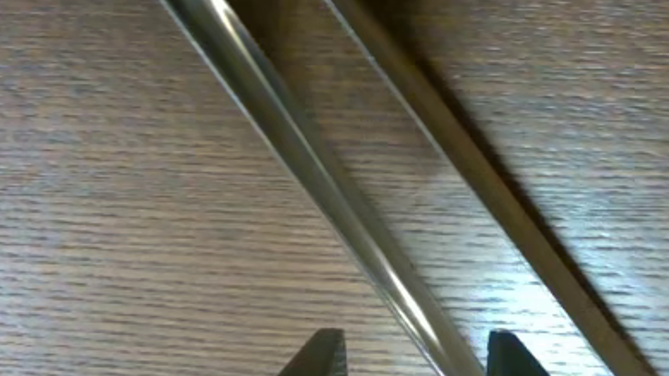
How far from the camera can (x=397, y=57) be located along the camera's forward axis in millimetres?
111

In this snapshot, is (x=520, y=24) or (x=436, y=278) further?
(x=436, y=278)

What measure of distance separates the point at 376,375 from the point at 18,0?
118 mm

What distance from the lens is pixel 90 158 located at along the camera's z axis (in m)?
0.13

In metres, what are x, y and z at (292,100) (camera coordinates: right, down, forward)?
(-0.008, -0.019, 0.119)

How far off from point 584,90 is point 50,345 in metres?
0.15

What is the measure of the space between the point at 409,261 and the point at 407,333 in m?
0.02

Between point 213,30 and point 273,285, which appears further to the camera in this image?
point 273,285

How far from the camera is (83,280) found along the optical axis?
147 millimetres

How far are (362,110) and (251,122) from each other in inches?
0.96

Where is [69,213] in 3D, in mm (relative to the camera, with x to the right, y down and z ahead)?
(-61, 6, 140)

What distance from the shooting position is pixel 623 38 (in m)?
0.10

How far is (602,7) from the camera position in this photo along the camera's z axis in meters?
0.10

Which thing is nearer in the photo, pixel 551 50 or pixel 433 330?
pixel 551 50

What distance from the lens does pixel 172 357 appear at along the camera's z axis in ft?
0.51

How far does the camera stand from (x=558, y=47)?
0.11 m

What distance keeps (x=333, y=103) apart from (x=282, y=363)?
7.2cm

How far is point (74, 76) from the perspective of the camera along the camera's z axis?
0.12 m

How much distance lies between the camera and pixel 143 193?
13.4 centimetres

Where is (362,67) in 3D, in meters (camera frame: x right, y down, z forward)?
(0.006, -0.025, 0.114)
